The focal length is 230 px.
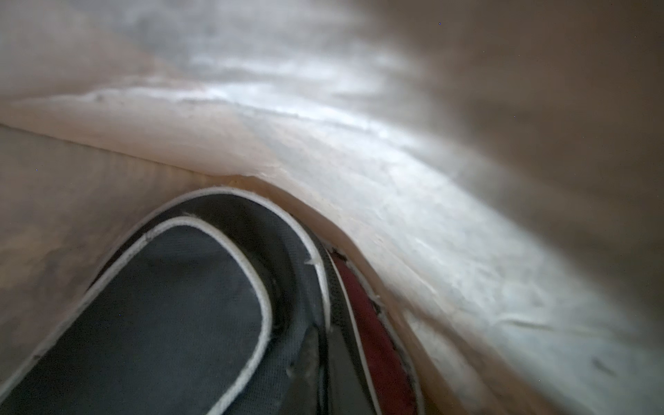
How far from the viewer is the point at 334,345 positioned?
80 millimetres

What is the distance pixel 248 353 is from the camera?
10.5cm

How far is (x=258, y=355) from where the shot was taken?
0.104 m

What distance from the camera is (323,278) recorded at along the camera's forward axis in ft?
0.300

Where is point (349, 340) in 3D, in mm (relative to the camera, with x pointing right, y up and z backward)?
(10, -45, -84)

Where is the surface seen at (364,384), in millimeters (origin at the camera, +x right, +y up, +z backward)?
(14, -54, -76)

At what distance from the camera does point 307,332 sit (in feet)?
0.287

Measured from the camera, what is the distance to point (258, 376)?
10.2 cm

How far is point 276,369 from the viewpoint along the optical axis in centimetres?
10.0

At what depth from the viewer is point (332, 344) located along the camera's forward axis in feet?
0.263

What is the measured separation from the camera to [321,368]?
7.4 centimetres
